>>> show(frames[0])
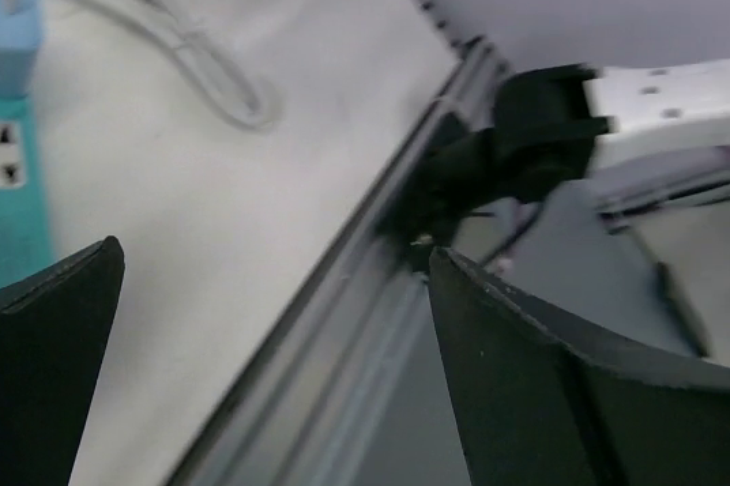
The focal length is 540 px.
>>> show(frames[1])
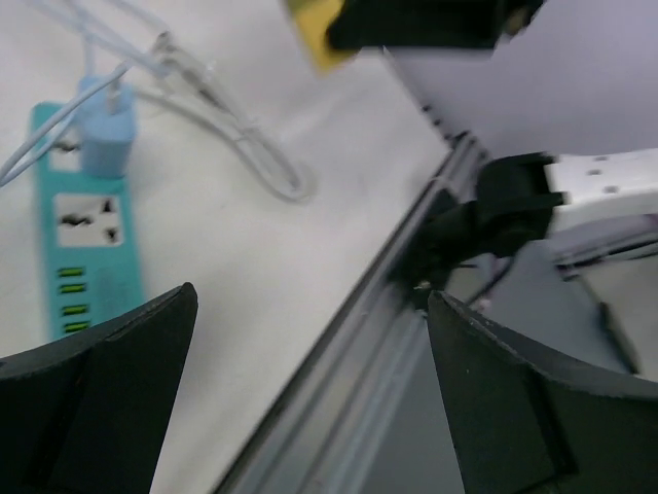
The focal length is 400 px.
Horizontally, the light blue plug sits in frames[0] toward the left.
